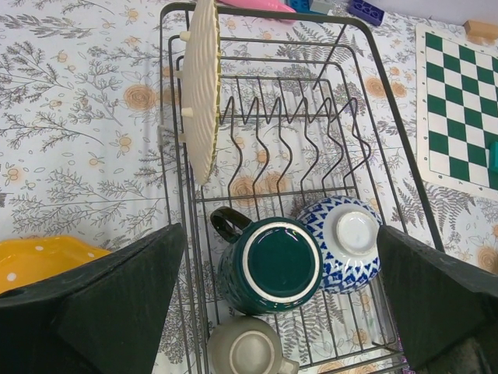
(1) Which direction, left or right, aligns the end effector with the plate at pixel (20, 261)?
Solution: left
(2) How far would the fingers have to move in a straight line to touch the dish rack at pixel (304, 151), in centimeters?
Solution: 32.5
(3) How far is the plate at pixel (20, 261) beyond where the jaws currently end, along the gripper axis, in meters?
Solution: 0.072
